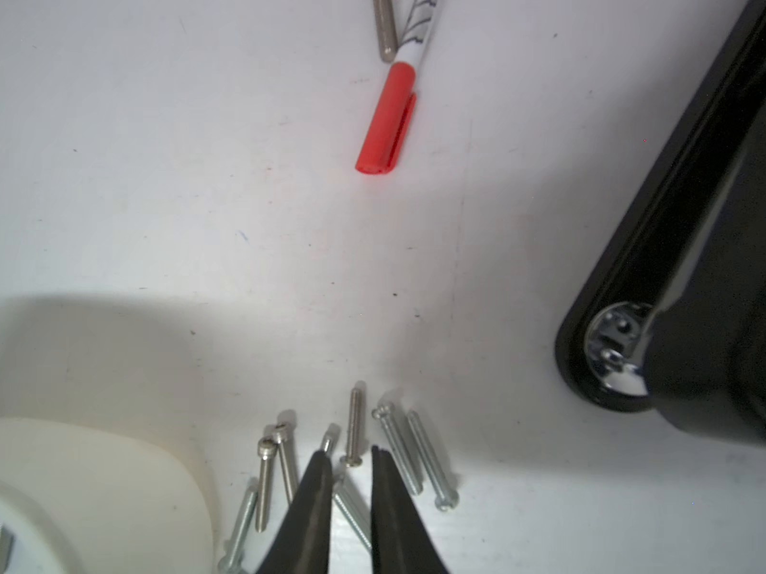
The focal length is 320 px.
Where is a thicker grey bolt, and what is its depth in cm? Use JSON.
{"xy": [445, 501], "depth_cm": 11.9}
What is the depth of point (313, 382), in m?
0.134
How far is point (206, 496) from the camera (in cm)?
14.0
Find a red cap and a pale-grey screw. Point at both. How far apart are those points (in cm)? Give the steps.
Red cap: at (388, 126), depth ≈ 12.6 cm
Pale-grey screw: at (283, 429), depth ≈ 13.3 cm
Offset in the image plane ≈ 12.1 cm
Depth offset = 13.3 − 12.6 = 0.7 cm
Distance = √(offset in the image plane² + depth offset²) = √(12.1² + 0.7²) = 12.1 cm
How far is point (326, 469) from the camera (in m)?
0.085
